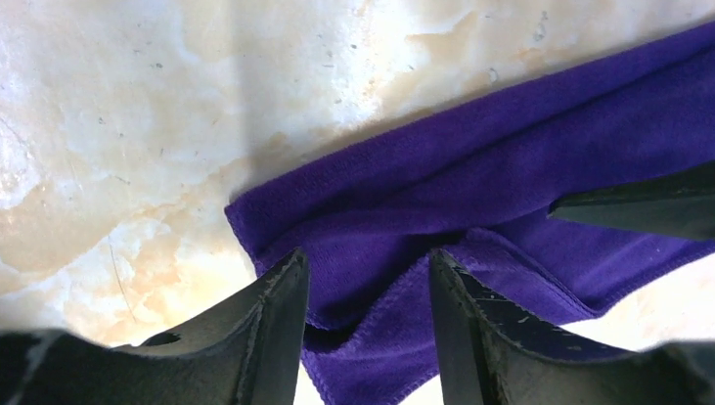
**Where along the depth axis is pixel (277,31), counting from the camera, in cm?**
The camera is 13.0 cm from pixel (277,31).

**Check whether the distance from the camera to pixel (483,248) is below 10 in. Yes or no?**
Yes

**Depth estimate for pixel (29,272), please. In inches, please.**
5.5 in or so.

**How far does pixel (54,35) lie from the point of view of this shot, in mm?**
Somewhere near 112 mm.

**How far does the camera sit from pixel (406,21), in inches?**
It's about 5.6 in away.

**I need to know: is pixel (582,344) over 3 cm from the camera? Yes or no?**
Yes

